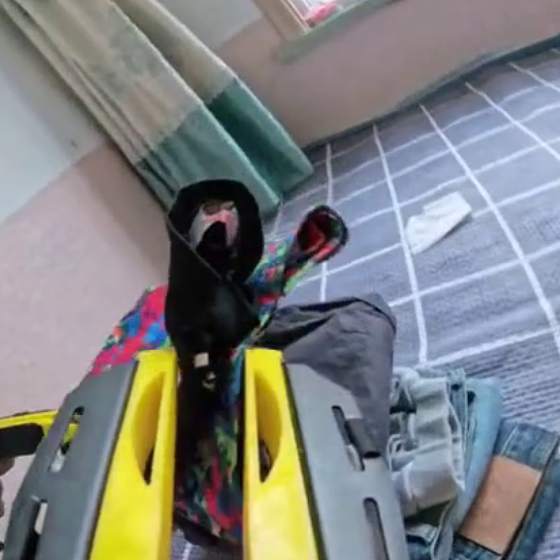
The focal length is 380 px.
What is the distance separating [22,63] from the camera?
1.31m

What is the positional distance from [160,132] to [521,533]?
169.8 centimetres

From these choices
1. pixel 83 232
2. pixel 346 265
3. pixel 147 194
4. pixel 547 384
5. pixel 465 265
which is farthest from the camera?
pixel 147 194

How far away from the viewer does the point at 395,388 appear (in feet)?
1.34

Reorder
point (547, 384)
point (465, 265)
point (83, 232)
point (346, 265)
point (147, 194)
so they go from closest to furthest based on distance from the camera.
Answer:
point (547, 384) < point (465, 265) < point (346, 265) < point (83, 232) < point (147, 194)

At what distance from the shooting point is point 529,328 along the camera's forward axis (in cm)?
55.2

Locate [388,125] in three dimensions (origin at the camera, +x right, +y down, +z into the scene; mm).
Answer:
(486, -693, 1639)

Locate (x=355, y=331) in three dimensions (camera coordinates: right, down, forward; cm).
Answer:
(7.6, 4.9, 37.5)

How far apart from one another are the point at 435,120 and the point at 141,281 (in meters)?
1.35

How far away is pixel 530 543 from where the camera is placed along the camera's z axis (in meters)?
0.31

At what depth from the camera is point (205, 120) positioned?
1.46 m

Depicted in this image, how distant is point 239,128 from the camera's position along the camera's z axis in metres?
1.56

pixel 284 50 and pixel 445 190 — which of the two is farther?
pixel 284 50

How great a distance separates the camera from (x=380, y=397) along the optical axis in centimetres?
31.7

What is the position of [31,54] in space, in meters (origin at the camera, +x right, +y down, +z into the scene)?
(-1.049, -1.085, 1.364)

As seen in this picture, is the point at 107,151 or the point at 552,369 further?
the point at 107,151

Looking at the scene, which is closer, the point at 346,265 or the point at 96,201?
the point at 346,265

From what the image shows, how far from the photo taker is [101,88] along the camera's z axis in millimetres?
1451

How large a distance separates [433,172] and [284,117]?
0.88 metres

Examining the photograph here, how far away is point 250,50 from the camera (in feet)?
5.20

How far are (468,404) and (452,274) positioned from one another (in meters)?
0.37

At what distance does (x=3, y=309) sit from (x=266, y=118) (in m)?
1.22

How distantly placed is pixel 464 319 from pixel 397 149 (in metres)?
0.94
